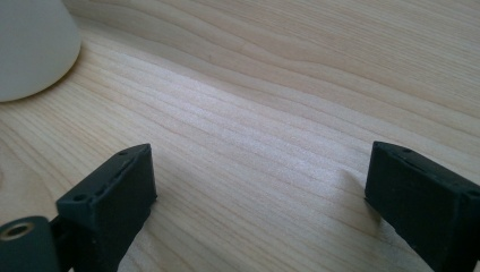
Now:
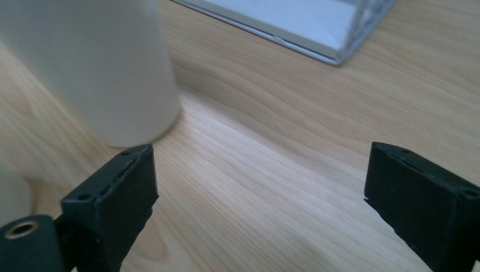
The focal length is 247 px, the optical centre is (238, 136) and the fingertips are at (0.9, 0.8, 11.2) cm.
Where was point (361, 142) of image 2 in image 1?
[314, 64]
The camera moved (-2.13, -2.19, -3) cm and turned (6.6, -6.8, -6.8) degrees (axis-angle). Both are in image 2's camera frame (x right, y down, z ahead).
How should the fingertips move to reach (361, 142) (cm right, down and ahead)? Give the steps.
Same point in image 1: (314, 64)
Lens distortion: small
Corrected for the turn = (314, 64) rotated by (-6.6, 6.8, 6.8) degrees = (352, 103)
Parallax in y = 103 − 142 = -39 px
Pixels from centre = 103 − 136 = -33 px
Depth = (focal length × move down − pixels from centre × move ahead) ÷ parallax = (247 × (-2.19) − (-33) × (-3)) ÷ (-39) = (-540.93 − 99) ÷ (-39) = -639.93 ÷ (-39) = 16.4 cm
Right of the camera = (x − centre x) × depth ÷ focal length = (361 − 238) × 16.4 ÷ 247 = 8.2 cm
Down from the camera = (y − centre y) × depth ÷ focal length = (142 − 136) × 16.4 ÷ 247 = 0.4 cm
From the fingertips = (right, down, depth) − fingertips = (8.2, 0.4, 16.4) − (0.9, 0.8, 11.2) = (7.3, -0.4, 5.2) cm
Between the fingers? no
